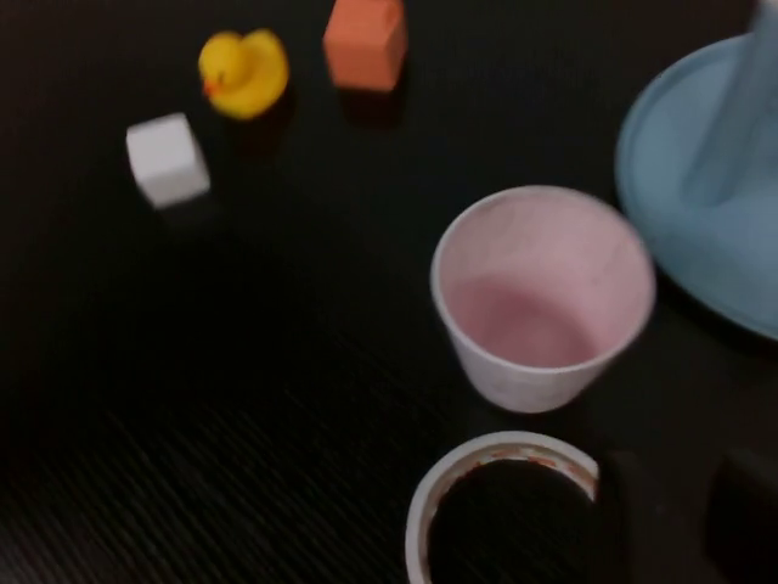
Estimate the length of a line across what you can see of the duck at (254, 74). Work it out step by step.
Actual span ≈ 5.4 cm
Edges: (201, 78), (289, 72)
Apparent span = sqrt((289 - 201)^2 + (78 - 72)^2) = 88 px
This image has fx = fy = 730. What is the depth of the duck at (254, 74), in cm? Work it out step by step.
Depth = focal length * actual span / apparent span = 730 * 5.4 / 88 = 44.8 cm
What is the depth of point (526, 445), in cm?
32.9
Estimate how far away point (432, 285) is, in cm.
38.7
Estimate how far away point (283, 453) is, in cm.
34.9
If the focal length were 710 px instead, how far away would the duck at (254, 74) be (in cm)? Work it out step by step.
Depth = focal length * actual span / apparent span = 710 * 5.4 / 88 = 43.6 cm
